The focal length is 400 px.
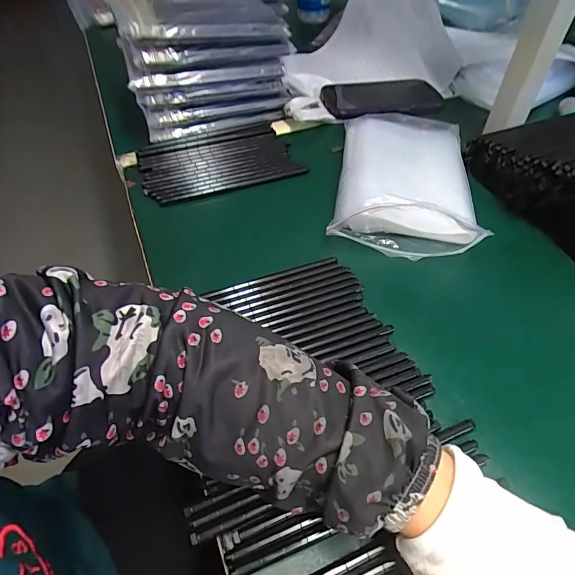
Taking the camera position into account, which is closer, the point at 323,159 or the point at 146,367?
the point at 146,367

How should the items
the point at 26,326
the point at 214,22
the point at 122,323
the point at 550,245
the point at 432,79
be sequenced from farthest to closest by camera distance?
the point at 432,79
the point at 214,22
the point at 550,245
the point at 122,323
the point at 26,326

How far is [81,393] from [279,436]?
97mm

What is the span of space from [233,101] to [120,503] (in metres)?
0.486

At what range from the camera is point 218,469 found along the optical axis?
225 mm

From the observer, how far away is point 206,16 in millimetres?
469

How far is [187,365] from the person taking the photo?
0.202 metres

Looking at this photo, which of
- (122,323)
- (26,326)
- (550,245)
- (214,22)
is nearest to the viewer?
(26,326)

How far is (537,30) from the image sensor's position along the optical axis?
0.405m

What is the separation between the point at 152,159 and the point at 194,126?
74 mm

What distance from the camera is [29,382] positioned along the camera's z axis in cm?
17.3

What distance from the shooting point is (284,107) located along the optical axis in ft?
1.794

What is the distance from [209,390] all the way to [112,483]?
0.256 metres

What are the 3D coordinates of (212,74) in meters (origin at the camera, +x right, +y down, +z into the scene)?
(-0.091, -0.259, 0.486)

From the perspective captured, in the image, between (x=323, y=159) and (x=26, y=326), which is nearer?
(x=26, y=326)

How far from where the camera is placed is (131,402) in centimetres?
20.9

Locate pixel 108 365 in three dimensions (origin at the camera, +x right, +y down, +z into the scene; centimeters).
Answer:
(-8.5, 3.7, 19.1)

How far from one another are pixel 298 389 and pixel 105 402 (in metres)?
0.097

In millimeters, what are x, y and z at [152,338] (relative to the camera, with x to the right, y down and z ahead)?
(-69, 26, 205)

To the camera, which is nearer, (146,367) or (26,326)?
(26,326)

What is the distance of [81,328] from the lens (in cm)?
18.8

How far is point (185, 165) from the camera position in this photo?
0.490m

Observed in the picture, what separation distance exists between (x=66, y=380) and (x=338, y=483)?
0.137 m
